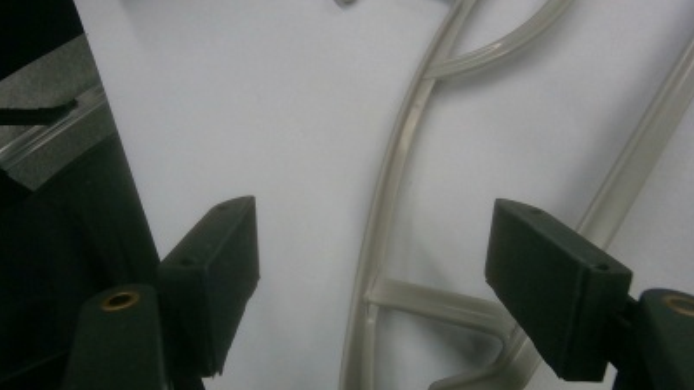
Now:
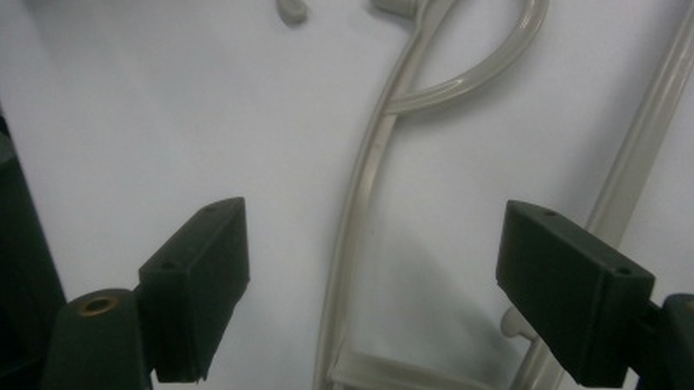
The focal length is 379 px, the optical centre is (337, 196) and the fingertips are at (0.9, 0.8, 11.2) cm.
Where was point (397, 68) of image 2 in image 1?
[437, 37]
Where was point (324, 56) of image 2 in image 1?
[371, 31]
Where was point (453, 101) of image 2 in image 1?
[490, 65]
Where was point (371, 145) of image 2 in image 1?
[411, 105]
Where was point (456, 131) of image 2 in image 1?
[492, 93]
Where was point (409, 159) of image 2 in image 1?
[447, 119]
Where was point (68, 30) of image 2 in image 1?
[155, 21]
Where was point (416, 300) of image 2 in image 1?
[441, 250]
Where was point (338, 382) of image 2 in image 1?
[374, 302]
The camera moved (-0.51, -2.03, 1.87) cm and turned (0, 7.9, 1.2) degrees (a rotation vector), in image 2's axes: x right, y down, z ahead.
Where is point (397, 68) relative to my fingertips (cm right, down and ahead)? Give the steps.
Same point in image 1: (437, 37)
Lens distortion: small
Without the rotation = (437, 37) rotated by (0, -7.9, -1.2) degrees = (380, 40)
Disparity in y = 40 - 68 = -28 px
Pixels from centre = 40 - 196 = -156 px
Depth = (focal length * move down - pixels from centre * move ahead) / disparity = (379 * (-2.03) - (-156) * 1.87) / (-28) = (-769.37 - (-291.72)) / (-28) = -477.65 / (-28) = 17.1 cm
Right of the camera = (x - centre x) * depth / focal length = (397 - 337) * 17.1 / 379 = 2.7 cm
Down from the camera = (y - centre y) * depth / focal length = (68 - 196) * 17.1 / 379 = -5.8 cm
Offset = (right, down, depth) - fingertips = (2.7, -5.8, 17.1) - (0.9, 0.8, 11.2) = (1.8, -6.6, 5.9) cm
Would closing now pinch that exact spot? no
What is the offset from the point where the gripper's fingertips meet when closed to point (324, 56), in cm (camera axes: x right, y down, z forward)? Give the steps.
Same point in image 1: (371, 31)
Lens distortion: small
Without the rotation = (371, 31) rotated by (0, -7.9, -1.2) degrees = (315, 31)
Disparity in y = 31 - 56 = -25 px
Pixels from centre = 31 - 196 = -165 px
Depth = (focal length * move down - pixels from centre * move ahead) / disparity = (379 * (-2.03) - (-165) * 1.87) / (-25) = (-769.37 - (-308.55)) / (-25) = -460.82 / (-25) = 18.4 cm
Right of the camera = (x - centre x) * depth / focal length = (324 - 337) * 18.4 / 379 = -0.6 cm
Down from the camera = (y - centre y) * depth / focal length = (56 - 196) * 18.4 / 379 = -6.8 cm
Offset = (right, down, depth) - fingertips = (-0.6, -6.8, 18.4) - (0.9, 0.8, 11.2) = (-1.5, -7.6, 7.2) cm
Would closing now pinch that exact spot? no
